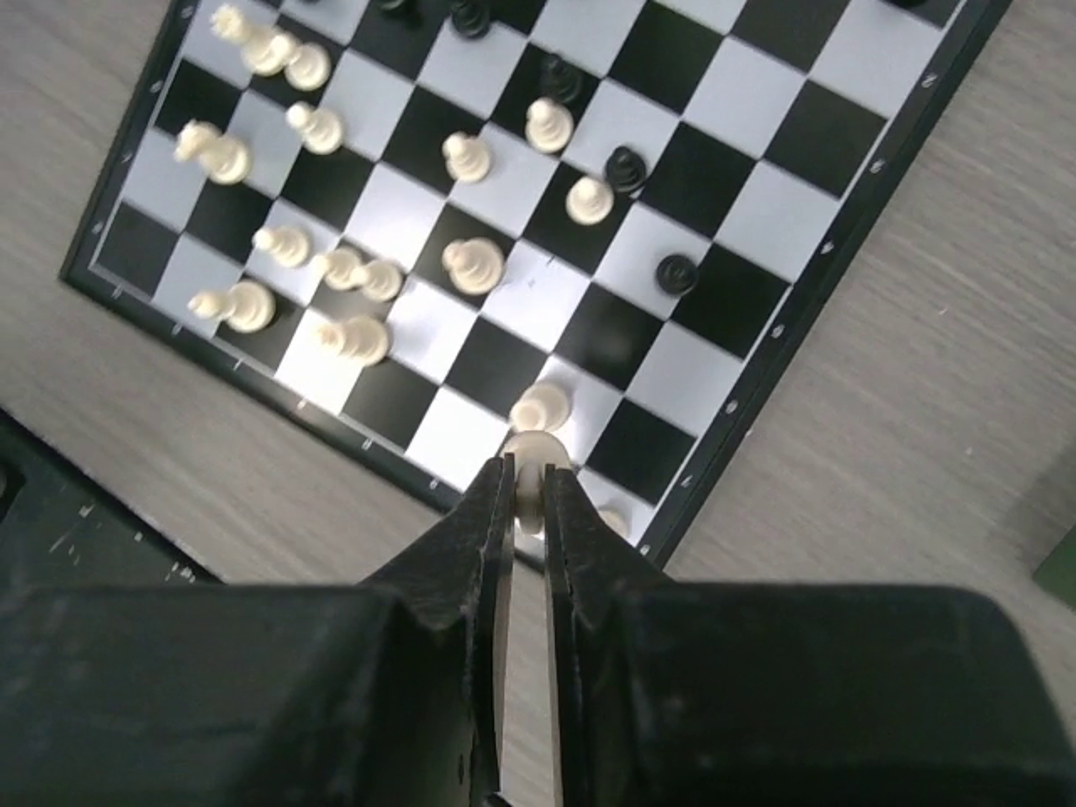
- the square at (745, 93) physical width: 3.0 centimeters
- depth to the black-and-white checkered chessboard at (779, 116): 22.7 centimeters
